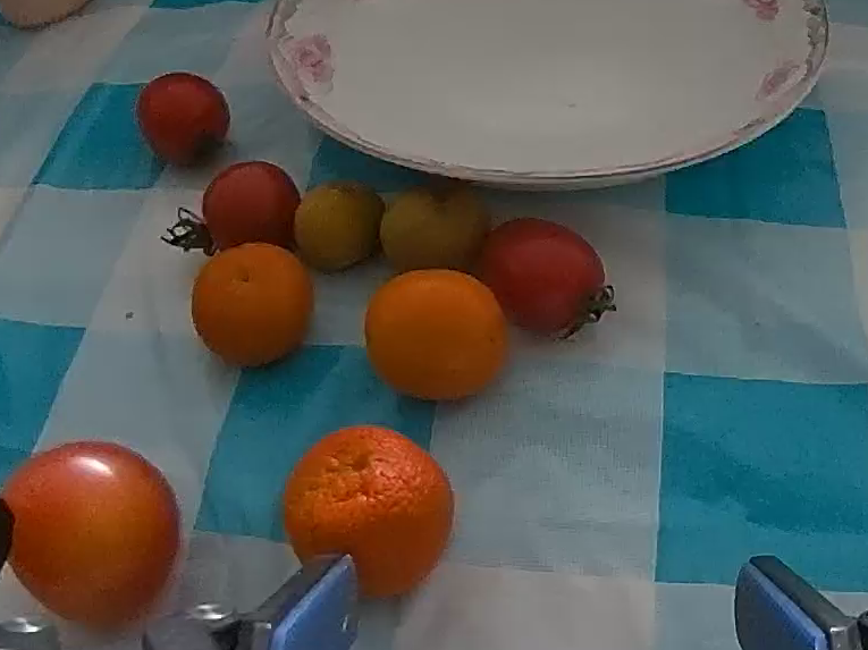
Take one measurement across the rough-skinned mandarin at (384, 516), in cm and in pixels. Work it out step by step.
Real size ≈ 3.6 cm
Edges: (295, 467), (445, 549)
Size in pixels = √((445 - 295)² + (549 - 467)²) = 171 px
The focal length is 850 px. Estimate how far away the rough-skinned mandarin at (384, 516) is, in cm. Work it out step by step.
Depth = focal length · real size / size in pixels = 850 · 3.6 / 171 = 17.9 cm
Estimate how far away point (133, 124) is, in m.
0.277
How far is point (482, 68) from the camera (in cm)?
27.6
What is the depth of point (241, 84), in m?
0.288
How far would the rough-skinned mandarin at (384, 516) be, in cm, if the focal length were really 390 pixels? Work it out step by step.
Depth = focal length · real size / size in pixels = 390 · 3.6 / 171 = 8.2 cm
